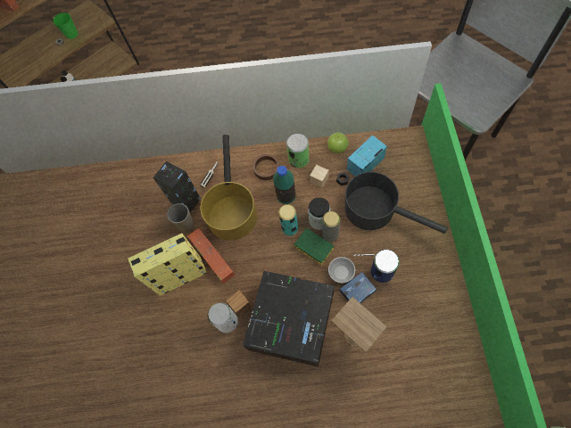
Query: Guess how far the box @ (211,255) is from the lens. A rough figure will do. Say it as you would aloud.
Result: one hundred forty-three centimetres
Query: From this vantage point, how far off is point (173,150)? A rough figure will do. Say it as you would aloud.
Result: one hundred eighty-nine centimetres
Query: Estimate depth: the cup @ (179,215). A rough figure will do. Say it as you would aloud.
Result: one hundred forty-nine centimetres
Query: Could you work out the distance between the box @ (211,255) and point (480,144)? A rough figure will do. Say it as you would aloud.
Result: one hundred sixty-three centimetres
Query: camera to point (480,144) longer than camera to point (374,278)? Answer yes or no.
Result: yes
